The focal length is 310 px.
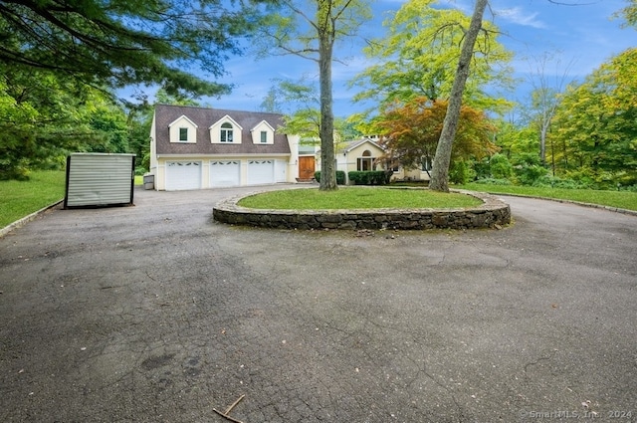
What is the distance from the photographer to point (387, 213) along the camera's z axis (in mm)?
6695

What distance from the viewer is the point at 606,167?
1930 cm

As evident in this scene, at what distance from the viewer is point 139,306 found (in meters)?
3.21

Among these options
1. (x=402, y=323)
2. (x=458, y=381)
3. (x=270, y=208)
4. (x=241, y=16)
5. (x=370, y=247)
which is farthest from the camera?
(x=270, y=208)

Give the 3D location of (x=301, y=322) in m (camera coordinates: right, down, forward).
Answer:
(-0.16, 1.02, 2.84)

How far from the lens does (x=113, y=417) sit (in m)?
1.76

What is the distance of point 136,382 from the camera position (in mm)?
2047

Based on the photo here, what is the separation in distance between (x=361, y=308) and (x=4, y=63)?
603 cm

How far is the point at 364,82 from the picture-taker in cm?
2127

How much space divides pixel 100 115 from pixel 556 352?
37677 mm

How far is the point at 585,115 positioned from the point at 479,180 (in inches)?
298

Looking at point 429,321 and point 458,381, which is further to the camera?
point 429,321

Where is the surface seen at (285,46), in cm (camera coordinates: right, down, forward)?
(-128, -634, 1188)

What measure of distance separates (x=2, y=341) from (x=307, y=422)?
2.65 meters

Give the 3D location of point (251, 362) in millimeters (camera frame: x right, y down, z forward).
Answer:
(-491, 1105, 2260)

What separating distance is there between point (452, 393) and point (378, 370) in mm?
475

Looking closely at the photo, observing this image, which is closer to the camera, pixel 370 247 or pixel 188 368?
pixel 188 368

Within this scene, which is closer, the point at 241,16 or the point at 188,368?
the point at 188,368

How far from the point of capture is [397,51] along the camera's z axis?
1992 cm

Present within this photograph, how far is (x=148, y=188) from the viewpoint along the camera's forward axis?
22641 mm

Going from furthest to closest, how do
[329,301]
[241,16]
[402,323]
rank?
[241,16], [329,301], [402,323]

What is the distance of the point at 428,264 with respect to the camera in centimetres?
454

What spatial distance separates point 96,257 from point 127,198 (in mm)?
7809
